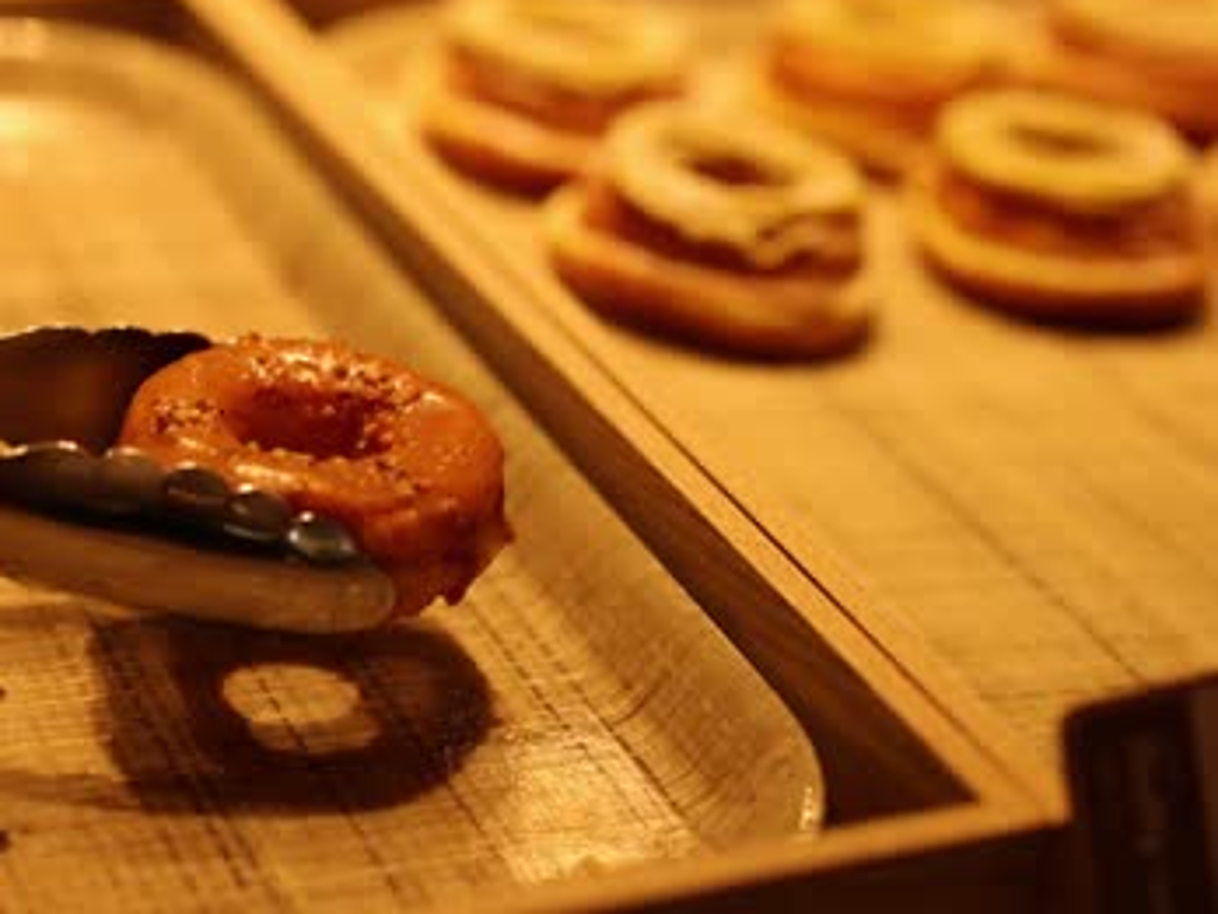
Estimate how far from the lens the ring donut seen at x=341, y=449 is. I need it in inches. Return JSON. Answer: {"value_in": 30.4}
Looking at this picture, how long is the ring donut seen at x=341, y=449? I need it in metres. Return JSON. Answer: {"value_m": 0.083}
